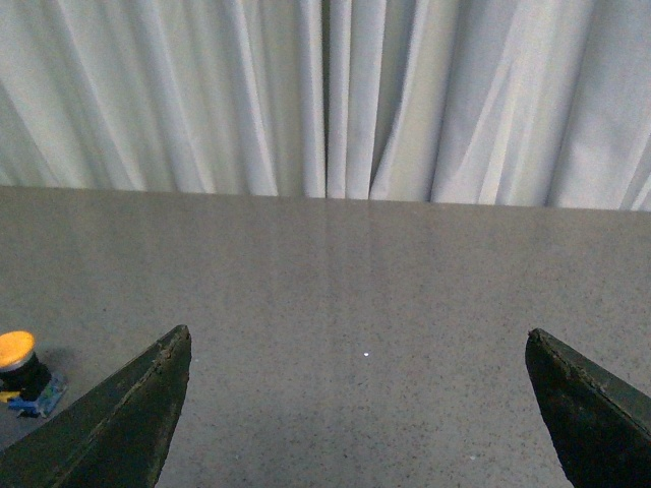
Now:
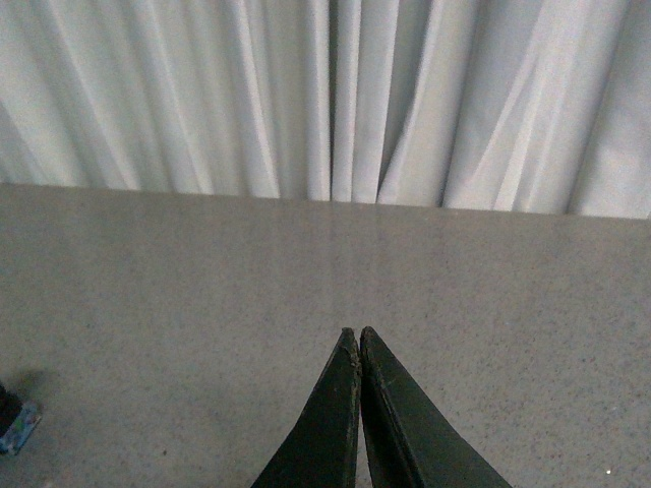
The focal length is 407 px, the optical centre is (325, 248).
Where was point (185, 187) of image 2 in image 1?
[189, 187]
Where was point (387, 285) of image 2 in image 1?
[378, 270]
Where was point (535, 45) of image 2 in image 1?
[509, 51]
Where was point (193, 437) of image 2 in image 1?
[205, 400]
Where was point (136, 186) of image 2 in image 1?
[143, 187]
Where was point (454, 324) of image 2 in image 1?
[439, 303]
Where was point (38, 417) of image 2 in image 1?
[64, 386]
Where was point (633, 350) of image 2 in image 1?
[599, 322]
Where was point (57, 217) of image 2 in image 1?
[68, 215]
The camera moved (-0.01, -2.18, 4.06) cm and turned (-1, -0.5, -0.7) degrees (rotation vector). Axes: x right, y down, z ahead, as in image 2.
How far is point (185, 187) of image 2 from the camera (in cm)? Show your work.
Same point in image 1: (189, 187)
Lens distortion: small
With the camera's turn undone = (189, 187) rotated by (1, 0.5, 0.7) degrees = (193, 178)
Shift in y = 178 - 187 = -9 px, too small to triangulate
Depth by eye ≈ 68.0 cm
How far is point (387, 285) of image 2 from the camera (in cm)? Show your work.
Same point in image 1: (378, 270)
Lens distortion: small
With the camera's turn undone = (378, 270) rotated by (1, 0.5, 0.7) degrees = (381, 264)
Shift in y = 264 - 285 = -21 px
Pixels from centre = 264 - 248 = 16 px
Depth = (focal length * move down - pixels from centre * move ahead) / shift = (407 * (-2.18) - 16 * 4.06) / (-21) = (-887.26 - 64.96) / (-21) = -952.22 / (-21) = 45.3 cm
